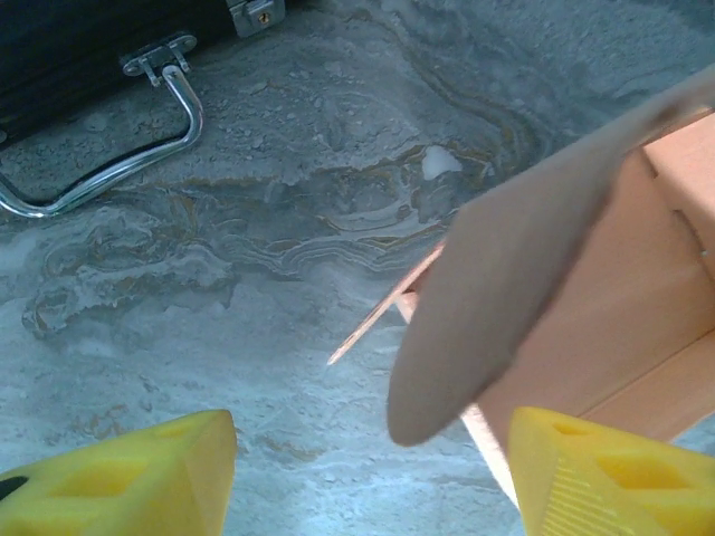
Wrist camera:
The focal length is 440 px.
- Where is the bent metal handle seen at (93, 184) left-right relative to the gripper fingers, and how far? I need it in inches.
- Roughly 5.3 in left.
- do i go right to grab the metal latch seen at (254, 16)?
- No.
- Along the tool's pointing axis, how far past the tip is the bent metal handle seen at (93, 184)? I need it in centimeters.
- 13.9 cm or so.
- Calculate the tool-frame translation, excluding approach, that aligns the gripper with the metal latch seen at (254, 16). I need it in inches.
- It's 2.1 in left and 3.6 in up.
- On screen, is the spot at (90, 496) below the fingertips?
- Yes.
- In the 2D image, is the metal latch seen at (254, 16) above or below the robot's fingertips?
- In the 2D image, the metal latch seen at (254, 16) is above the robot's fingertips.
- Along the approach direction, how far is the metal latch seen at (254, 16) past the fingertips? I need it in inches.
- Approx. 6.4 in.
